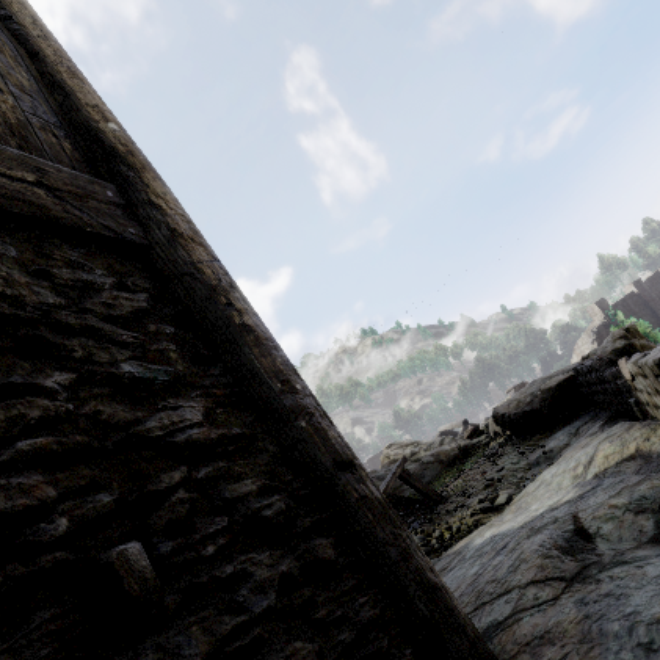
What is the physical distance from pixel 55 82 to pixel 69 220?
1.26 m

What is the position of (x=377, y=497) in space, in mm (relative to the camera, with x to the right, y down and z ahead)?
(223, 795, 2346)

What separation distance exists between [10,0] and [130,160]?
1.35 m

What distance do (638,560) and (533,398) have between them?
301 inches

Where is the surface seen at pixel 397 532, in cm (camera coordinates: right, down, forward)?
(31, 93, 228)

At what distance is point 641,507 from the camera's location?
2.94 meters

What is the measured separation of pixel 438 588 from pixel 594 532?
1351 millimetres

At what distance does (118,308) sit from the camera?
2113 millimetres

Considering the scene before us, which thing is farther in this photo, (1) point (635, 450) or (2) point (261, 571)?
(1) point (635, 450)

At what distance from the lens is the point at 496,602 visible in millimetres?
2834

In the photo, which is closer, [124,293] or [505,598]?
[124,293]

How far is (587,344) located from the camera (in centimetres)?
4606

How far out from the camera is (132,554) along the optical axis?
51.1 inches

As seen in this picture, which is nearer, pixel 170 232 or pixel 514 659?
pixel 514 659

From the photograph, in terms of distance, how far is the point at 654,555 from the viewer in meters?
2.40

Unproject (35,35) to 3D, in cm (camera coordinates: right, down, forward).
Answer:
(-173, -173, 305)

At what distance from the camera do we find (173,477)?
1686 millimetres

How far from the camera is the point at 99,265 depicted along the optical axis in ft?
7.27

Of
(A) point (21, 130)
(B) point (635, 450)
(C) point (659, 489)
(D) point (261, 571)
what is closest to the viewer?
(D) point (261, 571)

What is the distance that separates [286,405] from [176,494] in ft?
2.59

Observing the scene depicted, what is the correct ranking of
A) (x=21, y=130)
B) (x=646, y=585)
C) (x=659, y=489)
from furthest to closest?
(x=659, y=489), (x=21, y=130), (x=646, y=585)

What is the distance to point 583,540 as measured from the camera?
2.95 metres

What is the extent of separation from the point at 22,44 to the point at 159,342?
7.01 ft
